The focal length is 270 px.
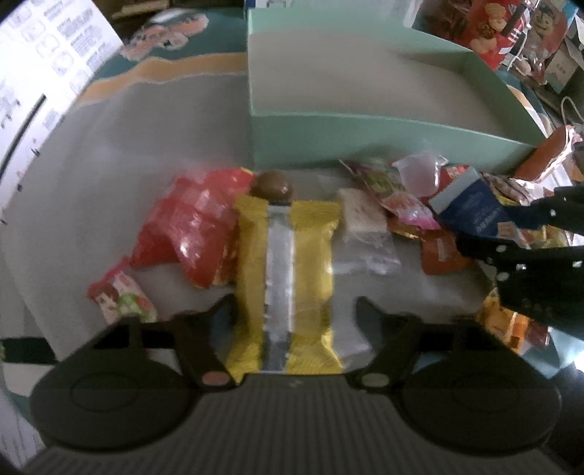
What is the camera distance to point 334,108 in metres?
0.251

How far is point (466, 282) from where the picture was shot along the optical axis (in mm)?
188

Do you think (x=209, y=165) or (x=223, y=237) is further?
(x=209, y=165)

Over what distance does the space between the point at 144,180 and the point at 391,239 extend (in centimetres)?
19.6

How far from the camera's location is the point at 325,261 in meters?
0.155

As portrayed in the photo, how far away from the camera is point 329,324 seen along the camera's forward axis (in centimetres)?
14.5

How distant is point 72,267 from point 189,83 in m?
0.223

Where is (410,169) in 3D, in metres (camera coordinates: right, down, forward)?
(0.094, -0.053, 0.201)

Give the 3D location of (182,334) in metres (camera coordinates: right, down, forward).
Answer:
(-0.037, 0.033, 0.081)

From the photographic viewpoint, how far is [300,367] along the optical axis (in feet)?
0.448

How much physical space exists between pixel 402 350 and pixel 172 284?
14.4 centimetres

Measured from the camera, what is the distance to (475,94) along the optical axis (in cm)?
33.2

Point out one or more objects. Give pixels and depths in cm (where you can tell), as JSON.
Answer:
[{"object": "red packet", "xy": [193, 230], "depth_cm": 15.0}, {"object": "clear-wrapped white bar", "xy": [365, 219]}, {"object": "brown ball", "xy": [274, 186], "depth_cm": 19.1}, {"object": "yellow snack packet", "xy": [288, 278], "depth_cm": 14.7}, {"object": "mint-green box", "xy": [383, 135], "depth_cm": 19.0}]

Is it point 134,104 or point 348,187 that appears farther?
point 134,104

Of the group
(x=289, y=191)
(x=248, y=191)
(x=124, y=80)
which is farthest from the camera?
(x=124, y=80)

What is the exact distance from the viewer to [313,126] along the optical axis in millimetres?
176

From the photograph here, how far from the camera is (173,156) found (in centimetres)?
20.6
